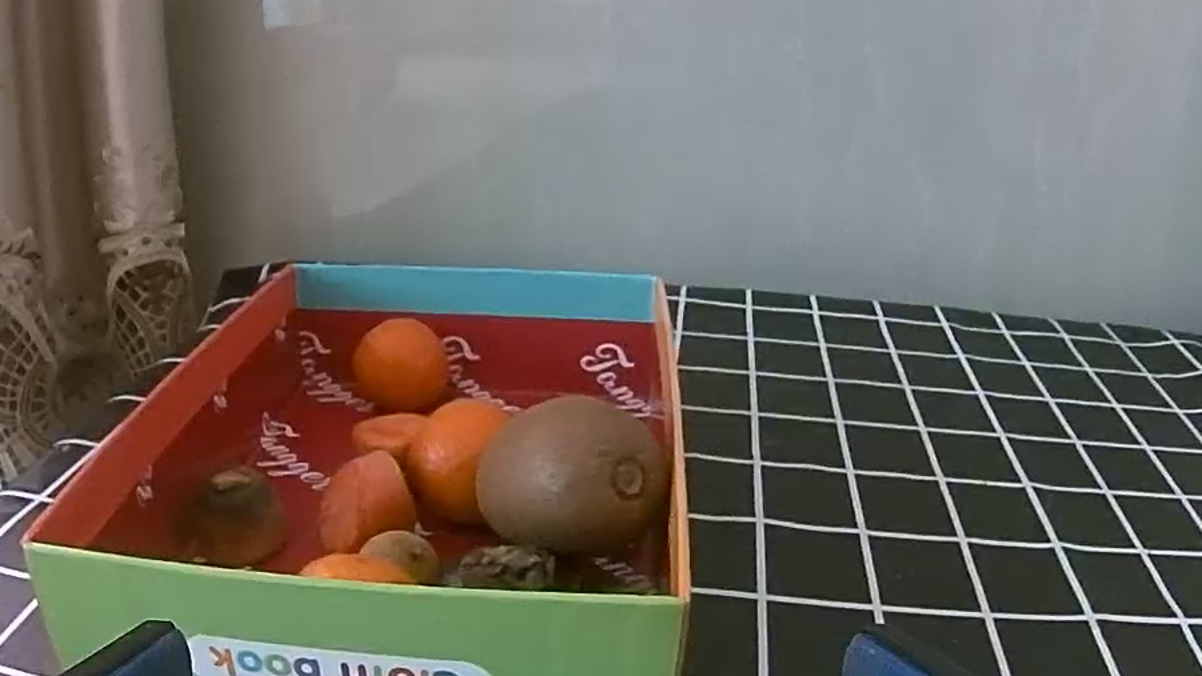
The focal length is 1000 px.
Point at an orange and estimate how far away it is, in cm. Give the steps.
Pixel: (452, 455)
Edges: (438, 518), (466, 400)
Size in pixels = √((466 - 438)² + (518 - 400)²) = 121 px
True size ≈ 4.0 cm
Depth = focal length × true size / size in pixels = 1000 × 4.0 / 121 = 33.1 cm
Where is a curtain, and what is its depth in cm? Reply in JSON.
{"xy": [30, 6], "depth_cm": 55.4}
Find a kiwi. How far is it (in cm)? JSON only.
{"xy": [576, 475], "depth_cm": 27.3}
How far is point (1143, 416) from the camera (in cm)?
43.2
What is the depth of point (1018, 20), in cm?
52.2
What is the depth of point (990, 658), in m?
0.280
